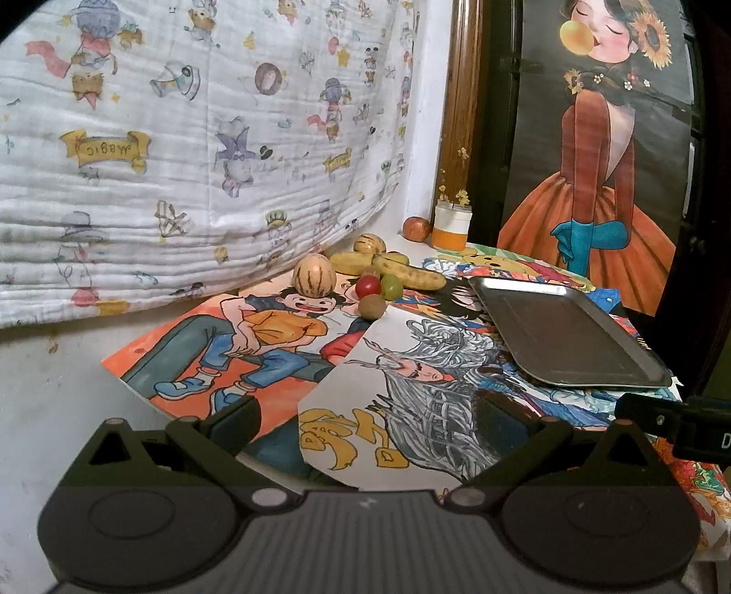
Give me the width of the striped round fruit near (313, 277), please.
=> about 48 mm
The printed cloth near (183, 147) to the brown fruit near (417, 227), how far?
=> about 597 mm
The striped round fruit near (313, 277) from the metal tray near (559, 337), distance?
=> about 295 mm
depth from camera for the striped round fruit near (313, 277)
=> about 365 mm
